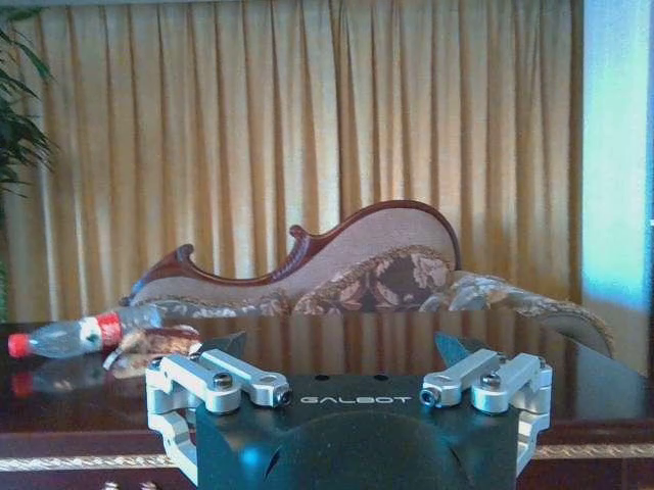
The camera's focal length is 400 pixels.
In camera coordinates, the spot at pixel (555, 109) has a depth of 2.5 m.
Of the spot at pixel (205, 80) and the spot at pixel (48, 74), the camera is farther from the spot at pixel (205, 80).
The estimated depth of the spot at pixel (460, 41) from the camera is 2.5 m.
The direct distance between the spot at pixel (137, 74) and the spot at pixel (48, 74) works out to 0.5 m.
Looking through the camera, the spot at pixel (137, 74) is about 2.5 m away.
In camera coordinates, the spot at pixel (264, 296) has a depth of 1.8 m.
